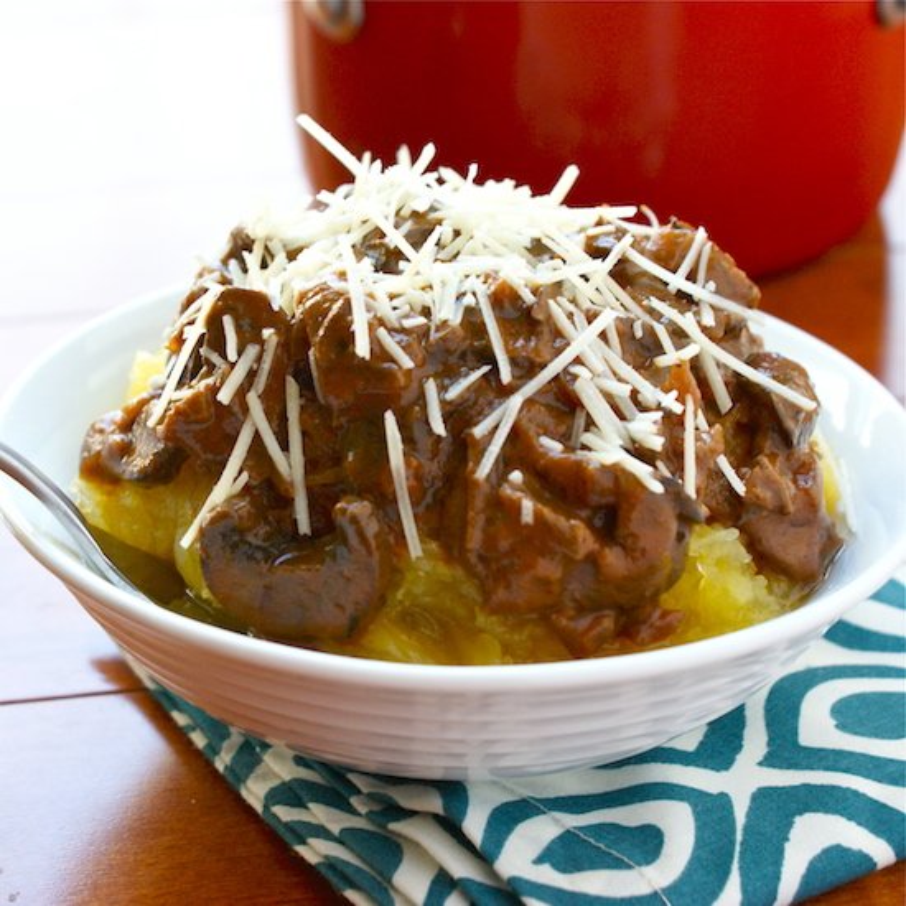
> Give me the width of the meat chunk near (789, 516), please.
Roughly 1.8 centimetres.
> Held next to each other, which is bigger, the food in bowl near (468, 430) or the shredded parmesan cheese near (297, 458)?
The food in bowl.
